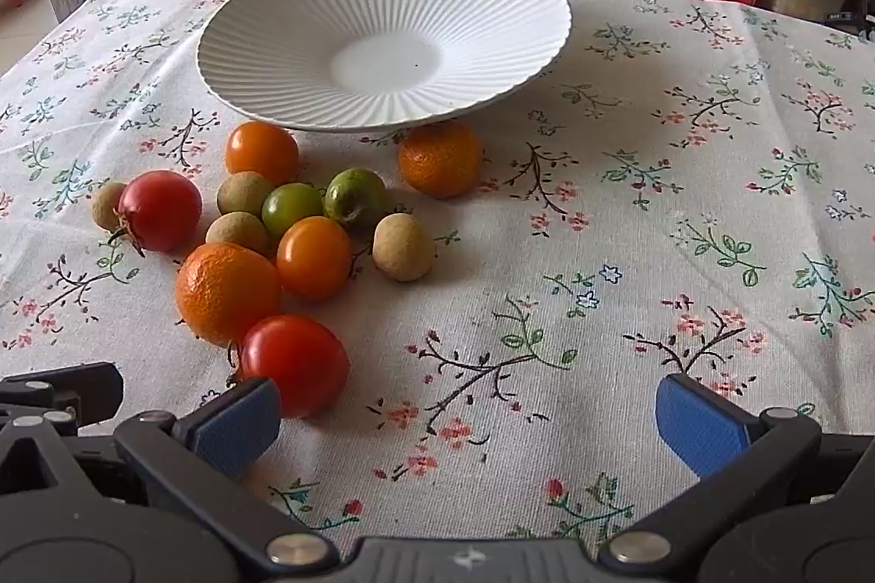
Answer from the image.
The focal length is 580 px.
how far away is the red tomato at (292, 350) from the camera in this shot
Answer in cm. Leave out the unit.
18.4
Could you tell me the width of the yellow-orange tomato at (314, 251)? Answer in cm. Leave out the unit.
3.0
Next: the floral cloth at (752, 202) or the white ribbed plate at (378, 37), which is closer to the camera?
floral cloth
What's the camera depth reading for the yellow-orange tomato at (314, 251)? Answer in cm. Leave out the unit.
21.9
